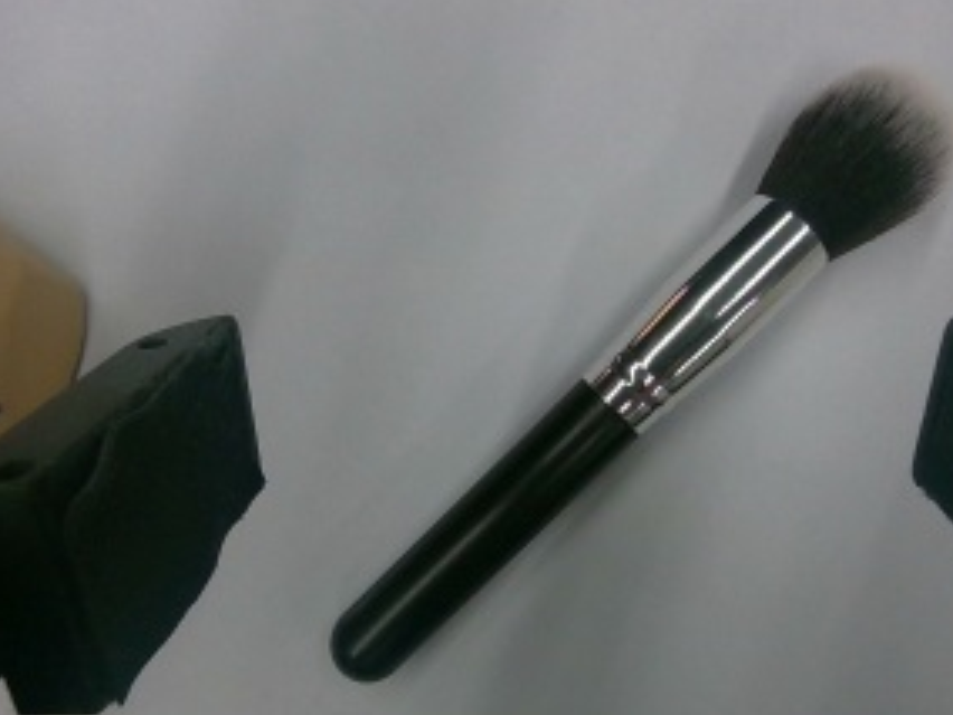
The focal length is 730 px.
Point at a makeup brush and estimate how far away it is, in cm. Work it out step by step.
Pixel: (850, 179)
Edges: (348, 673), (924, 97)
Size in the image = √((924 - 348)² + (673 - 97)²) = 815 px
Actual size ≈ 15.7 cm
Distance = focal length × actual size / size in the image = 730 × 15.7 / 815 = 14.1 cm
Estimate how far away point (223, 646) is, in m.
0.164
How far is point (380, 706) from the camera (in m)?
0.162
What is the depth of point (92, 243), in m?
0.164
